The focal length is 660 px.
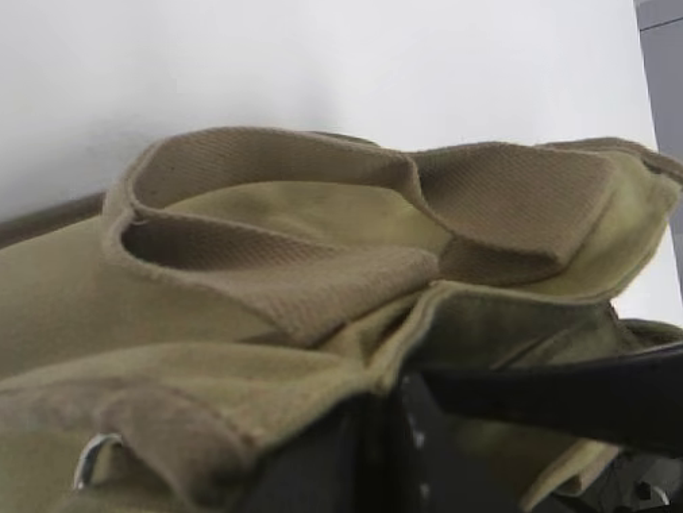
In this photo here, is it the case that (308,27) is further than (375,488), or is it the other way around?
(308,27)

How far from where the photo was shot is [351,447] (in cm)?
9.0

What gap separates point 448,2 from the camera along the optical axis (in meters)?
0.385

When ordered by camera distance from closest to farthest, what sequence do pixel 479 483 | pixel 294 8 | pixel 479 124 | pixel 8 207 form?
pixel 479 483
pixel 8 207
pixel 294 8
pixel 479 124

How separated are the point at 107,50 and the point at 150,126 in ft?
0.097

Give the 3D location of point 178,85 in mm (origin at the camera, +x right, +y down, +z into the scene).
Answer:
(-63, -66, 258)

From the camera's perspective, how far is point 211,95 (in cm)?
26.7

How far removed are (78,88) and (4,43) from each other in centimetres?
2.6

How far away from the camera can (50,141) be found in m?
0.226

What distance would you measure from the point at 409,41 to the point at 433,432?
30.1 cm

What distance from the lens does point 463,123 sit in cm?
39.3

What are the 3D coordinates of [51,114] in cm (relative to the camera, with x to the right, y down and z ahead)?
(-9.7, -4.8, 22.6)

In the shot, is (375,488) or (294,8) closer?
(375,488)

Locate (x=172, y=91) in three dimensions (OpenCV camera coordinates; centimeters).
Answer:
(-6.5, -6.3, 25.6)

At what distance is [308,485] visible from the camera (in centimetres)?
8.0

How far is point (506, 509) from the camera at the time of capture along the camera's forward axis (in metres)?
0.075

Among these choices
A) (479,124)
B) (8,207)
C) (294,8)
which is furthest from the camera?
(479,124)

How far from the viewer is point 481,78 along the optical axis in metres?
0.407

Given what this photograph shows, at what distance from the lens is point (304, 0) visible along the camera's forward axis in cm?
30.4

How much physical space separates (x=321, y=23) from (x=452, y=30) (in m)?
0.109

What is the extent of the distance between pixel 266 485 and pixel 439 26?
0.343 metres

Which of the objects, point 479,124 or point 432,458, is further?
point 479,124

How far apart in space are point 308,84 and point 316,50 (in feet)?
0.059
